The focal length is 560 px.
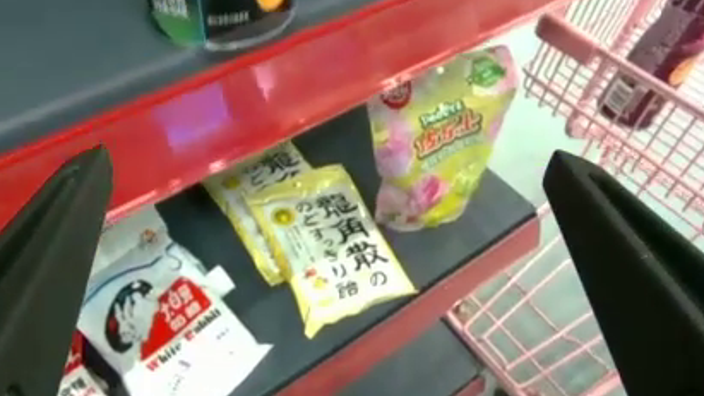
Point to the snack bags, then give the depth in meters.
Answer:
(334, 252), 0.616 meters

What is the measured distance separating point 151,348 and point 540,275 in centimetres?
91.5

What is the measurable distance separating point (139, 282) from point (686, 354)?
52.8 centimetres

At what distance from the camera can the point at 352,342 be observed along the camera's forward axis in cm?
58.4

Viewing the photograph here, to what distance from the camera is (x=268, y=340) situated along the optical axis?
1.873 feet

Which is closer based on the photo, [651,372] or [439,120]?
[651,372]

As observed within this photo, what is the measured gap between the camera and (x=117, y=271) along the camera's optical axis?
0.545 m

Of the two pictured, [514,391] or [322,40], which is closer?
[322,40]

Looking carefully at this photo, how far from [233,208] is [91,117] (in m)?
0.461

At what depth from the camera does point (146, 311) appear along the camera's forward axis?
0.529 m

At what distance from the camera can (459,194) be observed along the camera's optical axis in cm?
66.4

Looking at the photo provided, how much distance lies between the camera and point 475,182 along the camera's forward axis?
0.675 m

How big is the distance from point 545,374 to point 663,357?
0.986 meters

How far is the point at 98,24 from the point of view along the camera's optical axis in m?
0.221

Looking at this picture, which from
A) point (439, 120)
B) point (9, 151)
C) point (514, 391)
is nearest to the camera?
point (9, 151)

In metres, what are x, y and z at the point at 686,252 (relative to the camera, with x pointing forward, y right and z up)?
(0.101, 0.056, -0.009)

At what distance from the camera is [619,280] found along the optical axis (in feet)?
0.347

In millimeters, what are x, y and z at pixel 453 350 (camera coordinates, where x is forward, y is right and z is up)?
(1012, 174, -269)
